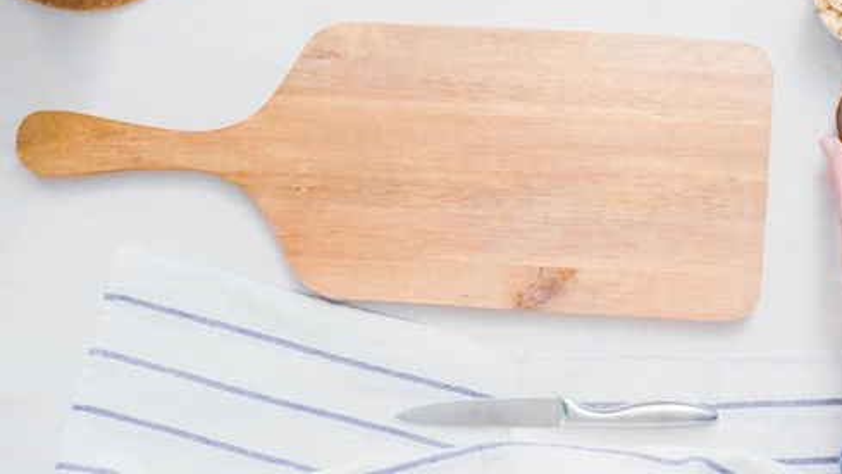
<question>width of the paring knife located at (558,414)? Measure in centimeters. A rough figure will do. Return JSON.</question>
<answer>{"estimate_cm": 2}</answer>
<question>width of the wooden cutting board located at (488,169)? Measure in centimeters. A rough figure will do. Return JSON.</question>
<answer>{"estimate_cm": 18}</answer>
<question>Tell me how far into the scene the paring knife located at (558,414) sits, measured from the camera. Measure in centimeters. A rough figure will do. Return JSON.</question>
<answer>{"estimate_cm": 99}</answer>
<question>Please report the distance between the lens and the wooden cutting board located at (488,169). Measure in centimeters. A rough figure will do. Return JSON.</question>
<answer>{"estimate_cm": 100}</answer>
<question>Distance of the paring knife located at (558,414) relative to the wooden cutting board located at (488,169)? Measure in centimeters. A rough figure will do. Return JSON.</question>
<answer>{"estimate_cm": 17}</answer>
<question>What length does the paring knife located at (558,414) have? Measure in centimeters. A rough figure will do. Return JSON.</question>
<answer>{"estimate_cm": 21}</answer>
